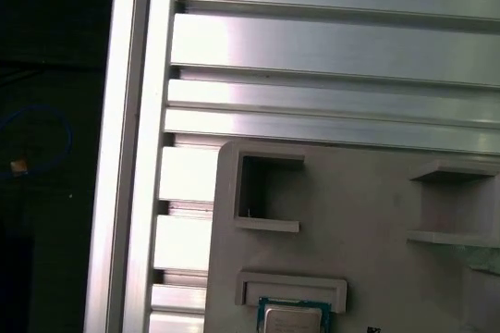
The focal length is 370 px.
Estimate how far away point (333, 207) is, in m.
0.205
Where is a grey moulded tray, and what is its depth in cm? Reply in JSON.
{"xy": [464, 194], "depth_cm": 19.3}
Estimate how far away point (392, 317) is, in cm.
20.2
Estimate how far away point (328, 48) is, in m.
0.214
